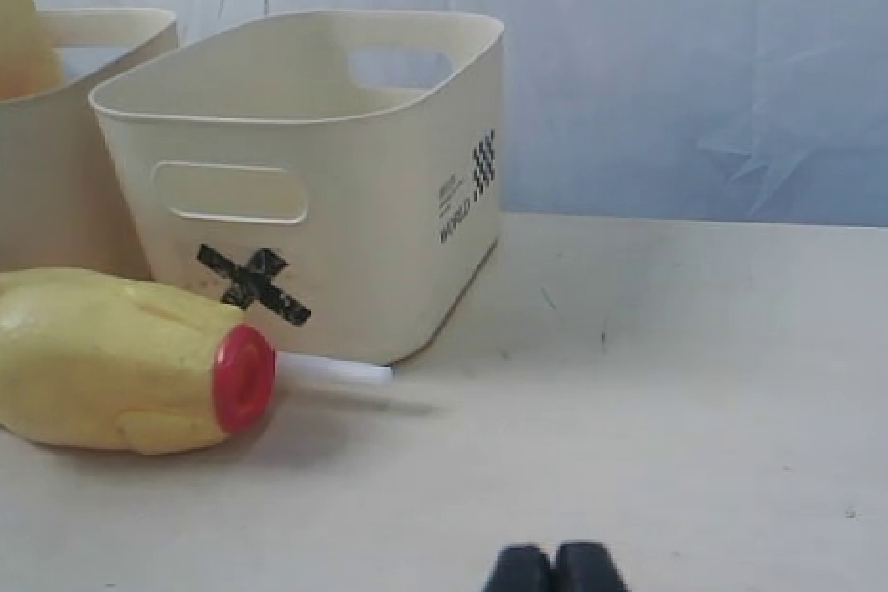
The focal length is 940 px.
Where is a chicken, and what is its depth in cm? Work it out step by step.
Location: (73, 358)
Endpoints: (98, 447), (115, 278)
Apparent size = √((115 − 98)² + (447 − 278)²) = 170 px
Real size ≈ 7.8 cm
Distance = focal length × real size / apparent size = 940 × 7.8 / 170 = 43.1 cm
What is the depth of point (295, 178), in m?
0.442
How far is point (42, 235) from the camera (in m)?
0.511
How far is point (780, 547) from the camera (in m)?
0.392
